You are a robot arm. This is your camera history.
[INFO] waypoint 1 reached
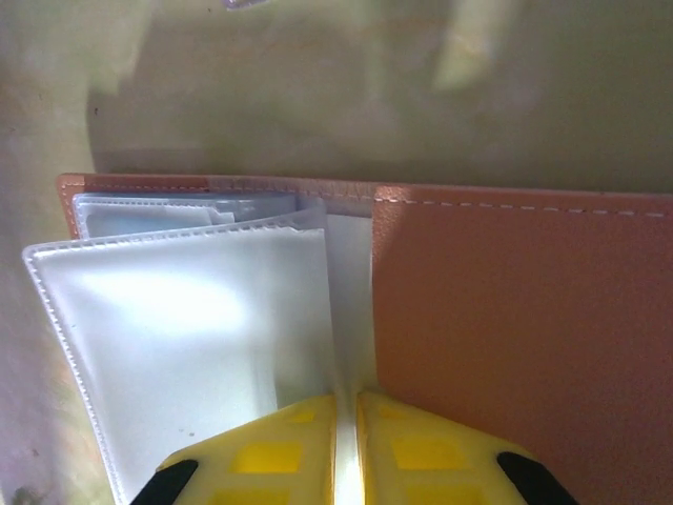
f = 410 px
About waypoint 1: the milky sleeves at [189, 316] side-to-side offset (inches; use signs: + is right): -1.5
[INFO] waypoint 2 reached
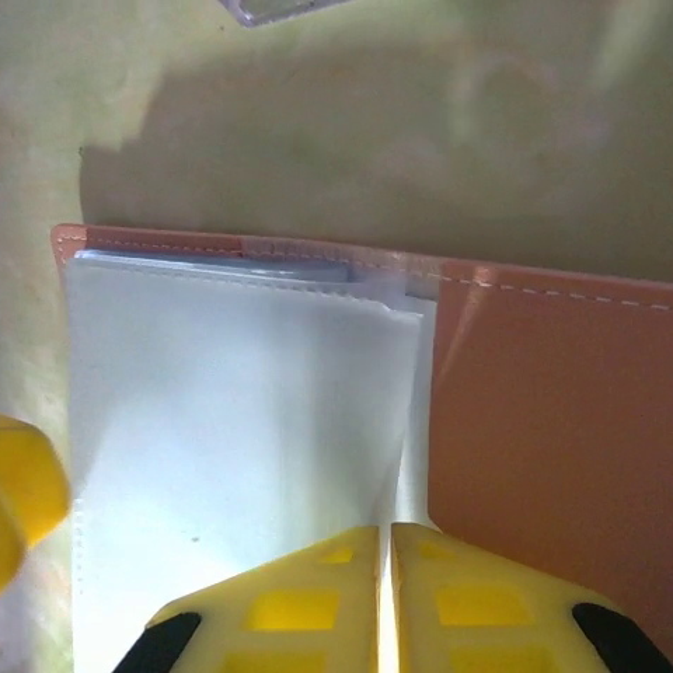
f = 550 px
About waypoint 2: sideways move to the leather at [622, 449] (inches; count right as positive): +1.3
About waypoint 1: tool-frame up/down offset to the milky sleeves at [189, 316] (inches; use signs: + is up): +0.7
